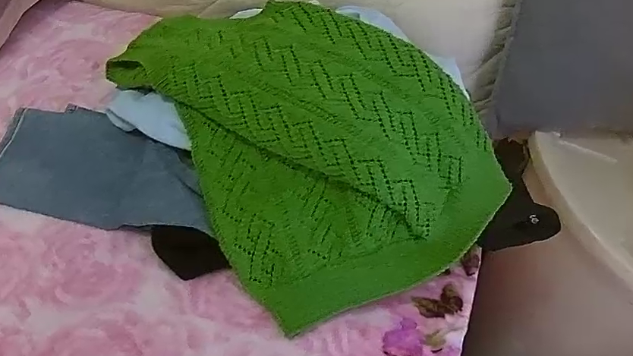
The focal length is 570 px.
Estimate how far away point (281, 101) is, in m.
0.57
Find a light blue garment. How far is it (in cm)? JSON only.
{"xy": [145, 112], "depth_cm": 66.3}
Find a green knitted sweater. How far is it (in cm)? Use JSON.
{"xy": [347, 170], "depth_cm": 54.8}
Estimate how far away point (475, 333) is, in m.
1.06
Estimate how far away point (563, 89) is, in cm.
72.6
